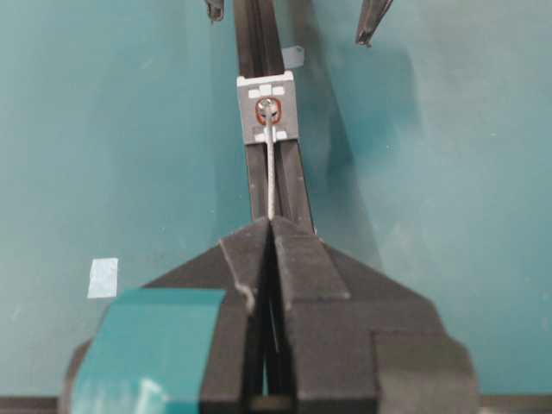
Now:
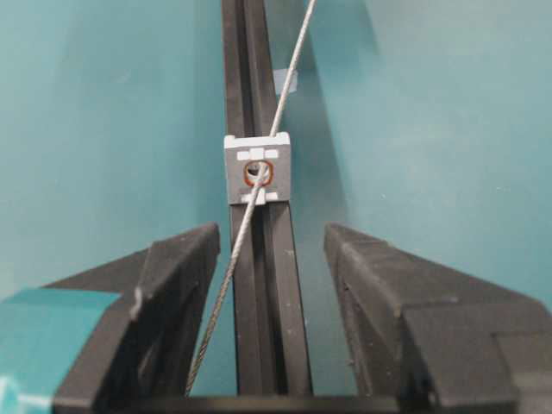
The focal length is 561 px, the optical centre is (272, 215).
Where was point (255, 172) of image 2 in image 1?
[265, 110]
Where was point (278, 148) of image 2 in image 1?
[283, 85]
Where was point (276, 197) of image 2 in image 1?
[285, 135]
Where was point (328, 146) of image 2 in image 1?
[334, 108]
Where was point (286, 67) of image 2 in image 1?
[293, 45]
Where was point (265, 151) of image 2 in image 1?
[272, 88]
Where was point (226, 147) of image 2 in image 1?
[238, 85]
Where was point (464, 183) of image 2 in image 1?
[462, 132]
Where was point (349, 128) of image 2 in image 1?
[354, 93]
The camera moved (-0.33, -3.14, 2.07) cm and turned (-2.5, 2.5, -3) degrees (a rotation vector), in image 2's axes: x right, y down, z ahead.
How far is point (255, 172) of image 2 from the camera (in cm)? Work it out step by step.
Same point in image 1: (265, 110)
Lens distortion: small
Without the rotation = (265, 110) rotated by (2.5, -2.5, 3) degrees = (247, 83)
Shift in y = 83 − 172 = -89 px
Pixels from centre = 83 − 215 = -132 px
Depth = (focal length × move down − pixels from centre × move ahead) / shift = (561 × (-3.14) − (-132) × 2.07) / (-89) = (-1761.54 − (-273.24)) / (-89) = -1488.3 / (-89) = 16.7 cm
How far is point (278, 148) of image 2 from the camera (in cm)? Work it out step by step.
Same point in image 1: (283, 85)
Lens distortion: small
Without the rotation = (283, 85) rotated by (2.5, -2.5, 3) degrees = (266, 59)
Shift in y = 59 − 148 = -89 px
Pixels from centre = 59 − 215 = -156 px
Depth = (focal length × move down − pixels from centre × move ahead) / shift = (561 × (-3.14) − (-156) × 2.07) / (-89) = (-1761.54 − (-322.92)) / (-89) = -1438.62 / (-89) = 16.2 cm
